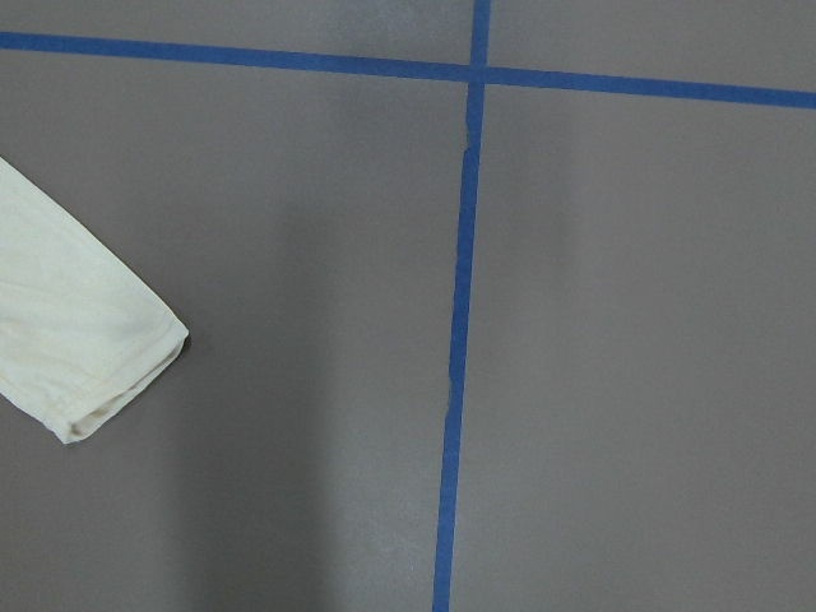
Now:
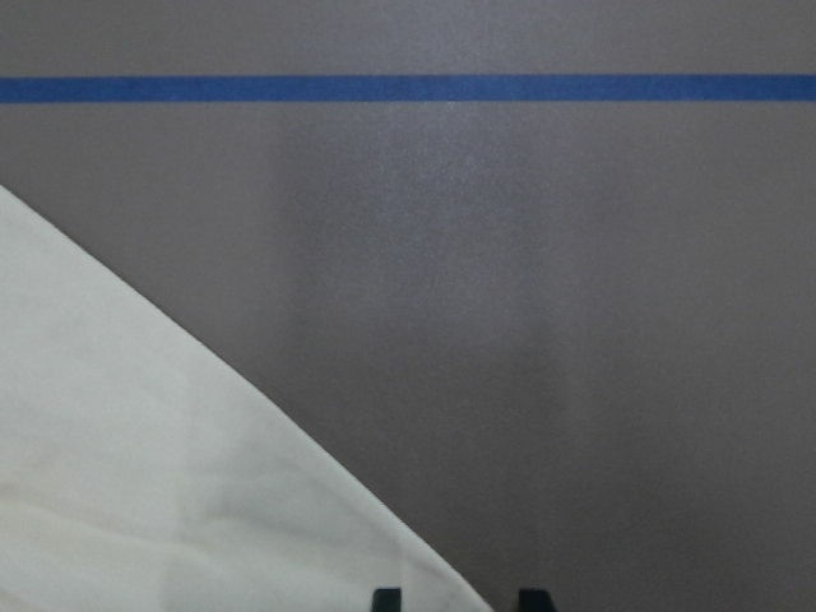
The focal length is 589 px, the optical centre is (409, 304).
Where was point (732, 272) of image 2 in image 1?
[327, 171]
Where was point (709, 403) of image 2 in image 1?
[304, 237]
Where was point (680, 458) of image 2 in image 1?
[286, 263]
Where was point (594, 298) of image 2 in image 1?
[254, 181]
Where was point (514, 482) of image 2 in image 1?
[205, 270]
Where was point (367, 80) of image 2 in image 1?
[138, 43]
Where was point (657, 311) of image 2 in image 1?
[286, 190]
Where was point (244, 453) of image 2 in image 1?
[71, 250]
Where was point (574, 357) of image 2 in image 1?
[241, 211]
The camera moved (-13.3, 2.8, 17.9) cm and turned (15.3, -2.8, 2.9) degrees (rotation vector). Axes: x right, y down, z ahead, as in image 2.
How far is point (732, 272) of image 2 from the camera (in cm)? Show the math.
Same point in image 1: (327, 171)
Lens distortion: small
Corrected for the turn = (327, 171) rotated by (-15.3, 2.8, -2.9) degrees = (355, 334)
Shift in x = 355 - 732 = -377 px
Pixels from centre = 355 - 409 = -54 px
Depth = (focal length × move right - pixels from centre × move ahead) / shift = (589 × (-13.3) - (-54) × 17.9) / (-377) = (-7833.7 - (-966.6)) / (-377) = -6867.1 / (-377) = 18.2 cm
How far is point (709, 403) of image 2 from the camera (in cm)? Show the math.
Same point in image 1: (304, 237)
Lens distortion: small
Corrected for the turn = (304, 237) rotated by (-15.3, 2.8, -2.9) degrees = (334, 400)
Shift in x = 334 - 709 = -375 px
Pixels from centre = 334 - 409 = -75 px
Depth = (focal length × move right - pixels from centre × move ahead) / shift = (589 × (-13.3) - (-75) × 17.9) / (-375) = (-7833.7 - (-1342.5)) / (-375) = -6491.2 / (-375) = 17.3 cm
